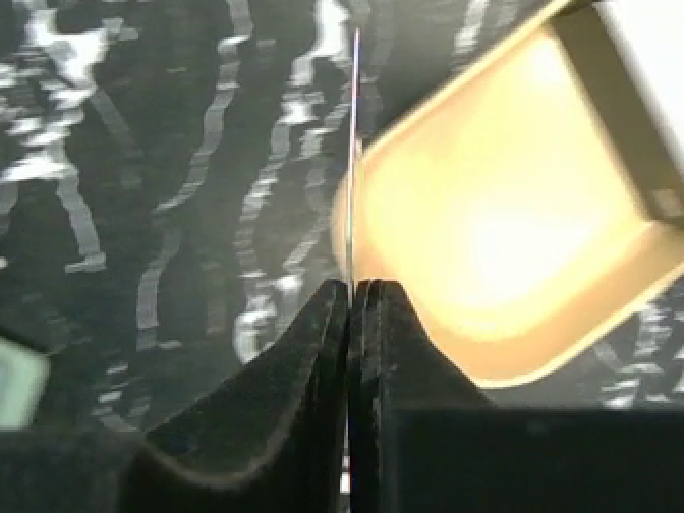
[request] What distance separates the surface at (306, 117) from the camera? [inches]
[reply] 12 inches
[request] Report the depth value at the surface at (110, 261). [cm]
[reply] 34 centimeters
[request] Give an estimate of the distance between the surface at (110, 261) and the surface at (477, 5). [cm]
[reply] 18 centimeters
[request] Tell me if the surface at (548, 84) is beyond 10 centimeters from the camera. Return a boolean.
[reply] true
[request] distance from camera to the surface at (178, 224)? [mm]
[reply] 329 millimeters
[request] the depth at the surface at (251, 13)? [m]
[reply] 0.30 meters
